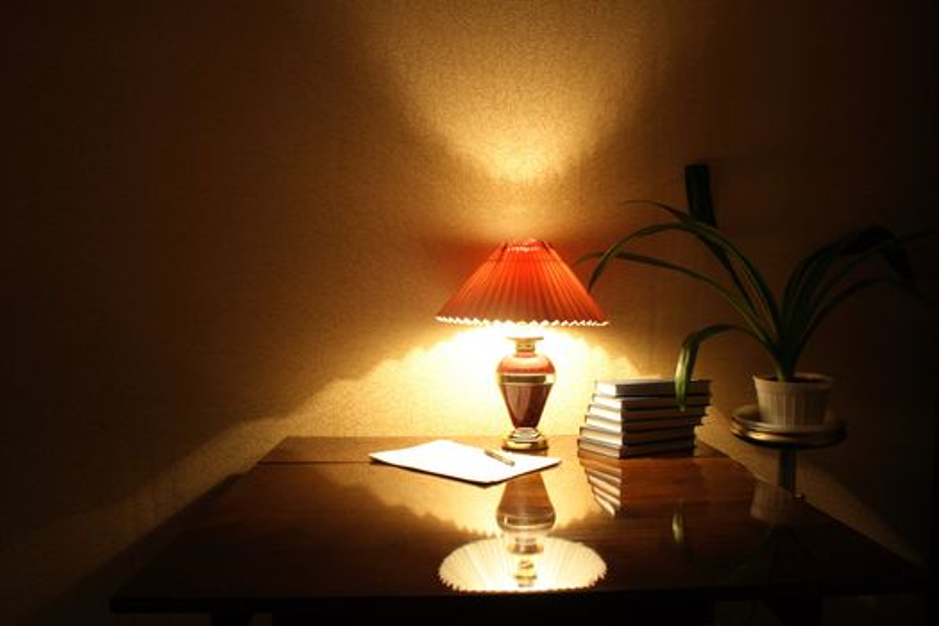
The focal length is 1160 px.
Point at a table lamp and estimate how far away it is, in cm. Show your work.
Location: (523, 308)
Edges: (523, 240), (526, 449)
Size in the image = √((526 − 523)² + (449 − 240)²) = 209 px
Real size ≈ 41.4 cm
Depth = focal length × real size / size in the image = 1160 × 41.4 / 209 = 229.8 cm
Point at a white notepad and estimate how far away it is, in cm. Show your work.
Location: (464, 462)
Edges: (369, 455), (557, 464)
Size in the image = √((557 − 369)² + (464 − 455)²) = 188 px
Real size ≈ 36.1 cm
Depth = focal length × real size / size in the image = 1160 × 36.1 / 188 = 222.7 cm
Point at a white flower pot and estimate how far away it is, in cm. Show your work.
Location: (793, 399)
Edges: (757, 399), (827, 397)
Size in the image = √((827 − 757)² + (399 − 397)²) = 70 px
Real size ≈ 13.7 cm
Depth = focal length × real size / size in the image = 1160 × 13.7 / 70 = 227.0 cm
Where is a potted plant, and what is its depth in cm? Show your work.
Location: (771, 308)
Edges: (592, 279), (914, 294)
Size in the image = √((914 − 592)² + (294 − 279)²) = 322 px
Real size ≈ 64.5 cm
Depth = focal length × real size / size in the image = 1160 × 64.5 / 322 = 232.4 cm
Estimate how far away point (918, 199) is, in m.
2.631
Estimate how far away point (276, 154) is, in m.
2.489
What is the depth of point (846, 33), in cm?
258.7
